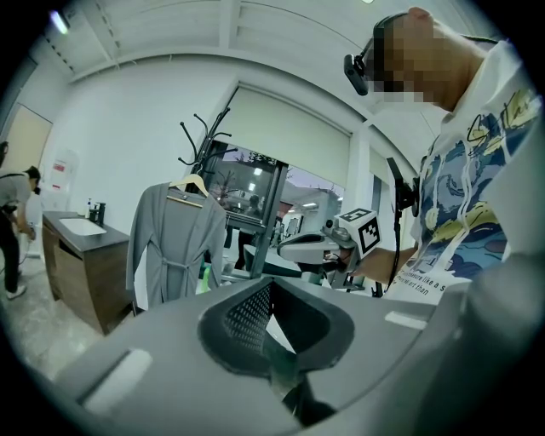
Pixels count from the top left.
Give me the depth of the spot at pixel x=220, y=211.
Approx. 67.0cm

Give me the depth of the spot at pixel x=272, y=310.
Approx. 9.7cm

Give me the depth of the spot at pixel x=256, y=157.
Approx. 123.1cm

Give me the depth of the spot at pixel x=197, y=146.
Approx. 85.8cm

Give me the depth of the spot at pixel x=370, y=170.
Approx. 145.4cm

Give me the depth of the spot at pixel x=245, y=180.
Approx. 122.8cm

